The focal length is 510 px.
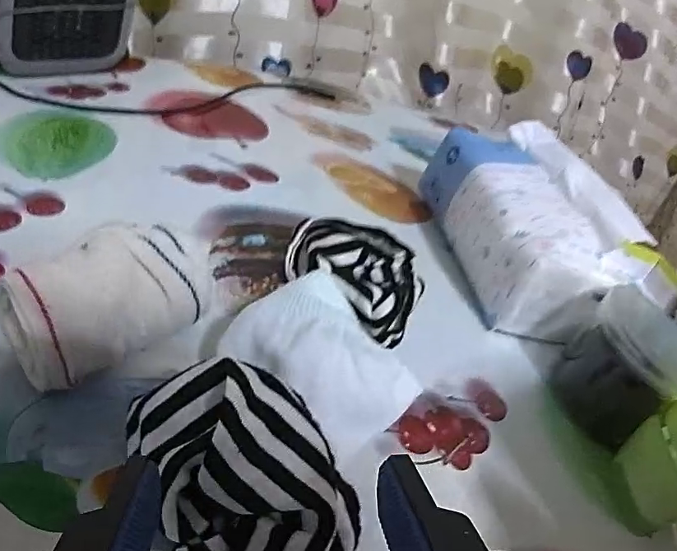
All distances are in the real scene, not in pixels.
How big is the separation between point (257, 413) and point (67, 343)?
6.4 cm

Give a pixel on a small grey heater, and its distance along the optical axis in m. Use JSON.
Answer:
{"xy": [67, 3], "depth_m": 0.324}

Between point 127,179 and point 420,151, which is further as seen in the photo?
point 420,151

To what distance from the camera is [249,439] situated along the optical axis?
0.129 metres

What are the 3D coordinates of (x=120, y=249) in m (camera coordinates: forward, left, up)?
(0.160, 0.073, 0.010)

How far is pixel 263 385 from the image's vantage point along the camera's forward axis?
0.465ft

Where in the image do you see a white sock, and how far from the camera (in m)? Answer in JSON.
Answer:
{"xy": [317, 345], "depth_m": 0.168}

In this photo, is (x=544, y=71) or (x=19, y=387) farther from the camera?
(x=544, y=71)

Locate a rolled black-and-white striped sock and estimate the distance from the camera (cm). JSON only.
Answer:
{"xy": [252, 485], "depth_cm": 12.3}

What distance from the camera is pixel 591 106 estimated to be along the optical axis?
2.534 feet

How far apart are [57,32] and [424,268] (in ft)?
1.112

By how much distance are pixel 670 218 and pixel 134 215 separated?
1098mm

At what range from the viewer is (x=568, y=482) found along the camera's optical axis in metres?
0.212

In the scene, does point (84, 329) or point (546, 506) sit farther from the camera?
point (546, 506)

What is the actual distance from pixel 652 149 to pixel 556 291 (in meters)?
0.808

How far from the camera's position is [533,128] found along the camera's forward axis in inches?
13.43

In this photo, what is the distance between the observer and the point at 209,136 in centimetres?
34.2

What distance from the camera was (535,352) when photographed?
0.278 metres

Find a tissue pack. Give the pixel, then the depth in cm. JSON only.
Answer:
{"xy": [515, 221], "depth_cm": 26.4}

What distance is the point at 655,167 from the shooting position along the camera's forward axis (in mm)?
866

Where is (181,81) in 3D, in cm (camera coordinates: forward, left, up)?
(41.4, 13.3, 17.6)
